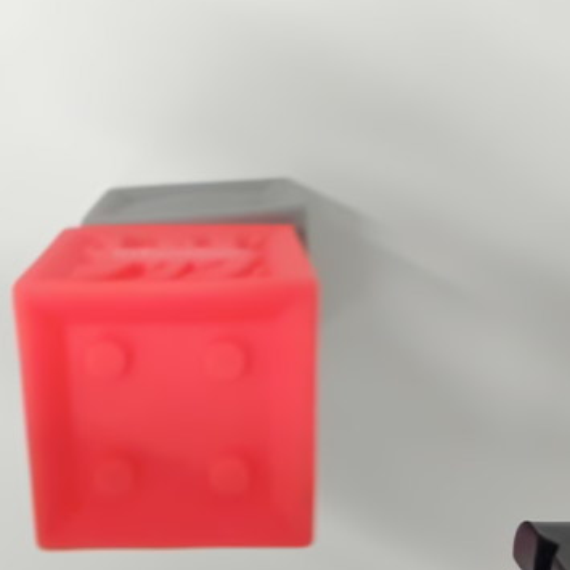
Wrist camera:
(1) Ignore everything else; how wide is the red soft cube?
A. 5cm
B. 15cm
C. 7cm
D. 10cm
Solution: A. 5cm
(2) How far is the red soft cube from where the picture was taken?
A. 14cm
B. 5cm
C. 8cm
D. 3cm
Solution: A. 14cm
